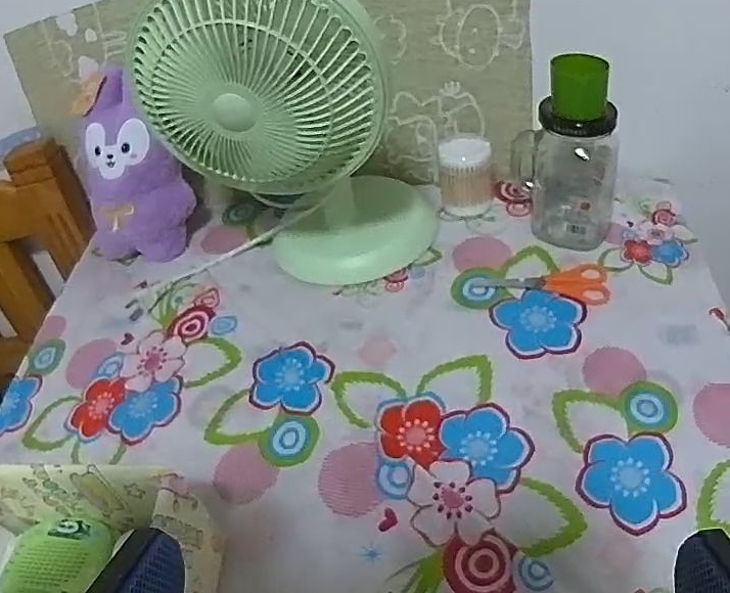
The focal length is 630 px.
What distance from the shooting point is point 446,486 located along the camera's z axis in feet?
1.407

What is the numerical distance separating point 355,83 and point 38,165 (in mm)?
463

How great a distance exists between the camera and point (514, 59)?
0.622m

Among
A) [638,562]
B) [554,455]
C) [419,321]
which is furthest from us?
[419,321]

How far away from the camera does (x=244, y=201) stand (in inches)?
30.03

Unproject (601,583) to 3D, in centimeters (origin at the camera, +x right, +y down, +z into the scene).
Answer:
(15.0, 18.2, 35.1)

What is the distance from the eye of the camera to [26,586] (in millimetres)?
323

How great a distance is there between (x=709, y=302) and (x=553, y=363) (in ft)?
0.563

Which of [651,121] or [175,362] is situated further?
[651,121]

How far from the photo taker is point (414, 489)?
432 mm

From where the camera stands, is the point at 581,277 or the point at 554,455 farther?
the point at 581,277

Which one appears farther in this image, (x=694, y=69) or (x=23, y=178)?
(x=23, y=178)

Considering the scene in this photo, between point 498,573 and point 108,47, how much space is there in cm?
65.9

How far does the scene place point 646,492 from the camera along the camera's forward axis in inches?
15.48

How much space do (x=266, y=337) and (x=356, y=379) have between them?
105 millimetres

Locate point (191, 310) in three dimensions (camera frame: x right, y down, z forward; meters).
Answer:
(-0.176, 0.012, 0.623)

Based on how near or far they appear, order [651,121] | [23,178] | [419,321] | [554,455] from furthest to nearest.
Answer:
[23,178], [651,121], [419,321], [554,455]

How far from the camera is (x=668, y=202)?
25.10 inches

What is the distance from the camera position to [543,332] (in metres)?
0.524

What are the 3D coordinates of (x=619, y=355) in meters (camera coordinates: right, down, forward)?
(0.210, 0.047, 0.492)

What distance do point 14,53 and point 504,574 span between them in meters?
0.757

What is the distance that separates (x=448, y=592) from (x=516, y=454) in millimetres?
118

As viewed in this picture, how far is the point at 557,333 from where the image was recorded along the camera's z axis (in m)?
0.521
